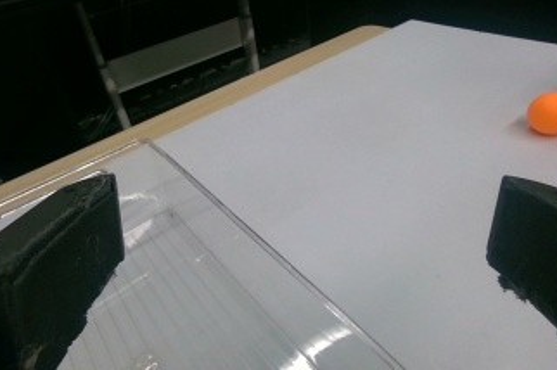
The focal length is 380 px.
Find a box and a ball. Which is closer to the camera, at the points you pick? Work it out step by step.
Box: pixel (191, 293), depth ≈ 26.8 cm
Ball: pixel (554, 113), depth ≈ 34.1 cm
Compare the depths: 26.8 < 34.1
Closer: box
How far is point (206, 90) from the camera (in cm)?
205.6
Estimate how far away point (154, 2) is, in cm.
174.0
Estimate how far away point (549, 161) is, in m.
0.332
